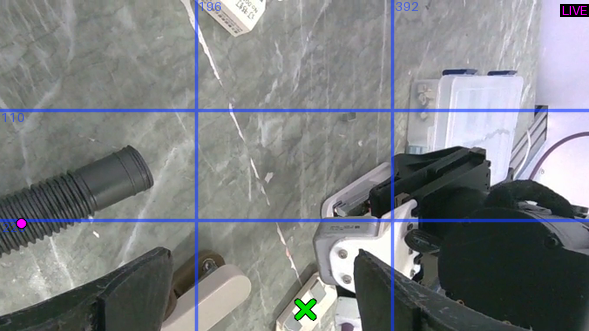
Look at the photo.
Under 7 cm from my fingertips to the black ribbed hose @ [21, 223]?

no

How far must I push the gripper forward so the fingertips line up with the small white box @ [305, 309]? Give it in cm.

about 6.5 cm

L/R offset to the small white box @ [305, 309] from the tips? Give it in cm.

right by 3.1 cm

